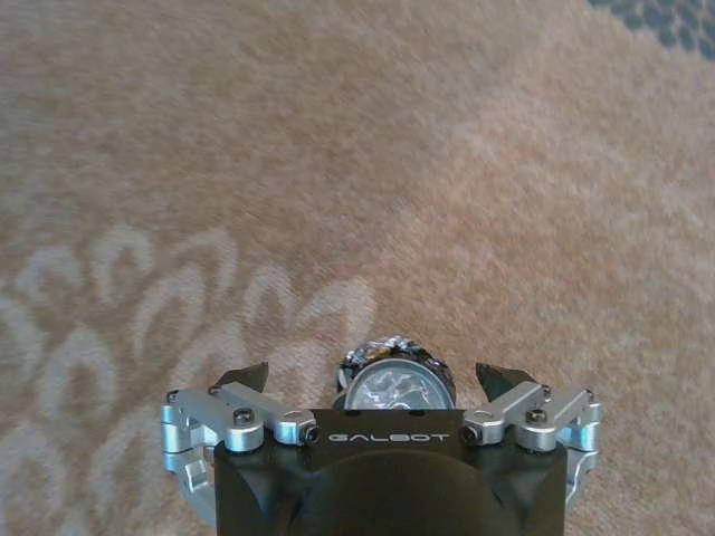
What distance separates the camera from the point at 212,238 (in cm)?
29.9

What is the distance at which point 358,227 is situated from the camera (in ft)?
1.042

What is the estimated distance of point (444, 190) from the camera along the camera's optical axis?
347 millimetres

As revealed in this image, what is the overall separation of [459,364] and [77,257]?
0.825 feet

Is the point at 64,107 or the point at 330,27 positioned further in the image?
the point at 330,27

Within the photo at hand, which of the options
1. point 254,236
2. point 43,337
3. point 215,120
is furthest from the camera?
point 215,120

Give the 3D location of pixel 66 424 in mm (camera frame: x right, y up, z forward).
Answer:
(-152, -80, 231)

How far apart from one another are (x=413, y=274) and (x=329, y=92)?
189mm

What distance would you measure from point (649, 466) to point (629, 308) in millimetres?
108

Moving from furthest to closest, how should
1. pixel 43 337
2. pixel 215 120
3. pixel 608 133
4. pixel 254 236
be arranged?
pixel 608 133, pixel 215 120, pixel 254 236, pixel 43 337

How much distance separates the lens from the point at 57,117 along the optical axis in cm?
32.9

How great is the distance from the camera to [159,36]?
1.274ft

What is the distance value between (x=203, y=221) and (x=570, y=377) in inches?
10.46

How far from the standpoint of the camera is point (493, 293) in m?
0.307

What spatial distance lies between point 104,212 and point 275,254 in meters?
0.119

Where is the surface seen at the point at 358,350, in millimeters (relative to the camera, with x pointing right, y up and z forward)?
(2, -44, 255)

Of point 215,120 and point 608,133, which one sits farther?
point 608,133

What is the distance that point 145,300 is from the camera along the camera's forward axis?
0.890 ft

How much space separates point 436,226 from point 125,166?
0.758ft

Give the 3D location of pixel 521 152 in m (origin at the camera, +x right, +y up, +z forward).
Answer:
(0.145, 0.105, 0.381)

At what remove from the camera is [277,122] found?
35.8cm

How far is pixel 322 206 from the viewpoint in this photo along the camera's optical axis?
0.324 m

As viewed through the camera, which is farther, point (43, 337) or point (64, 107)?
point (64, 107)
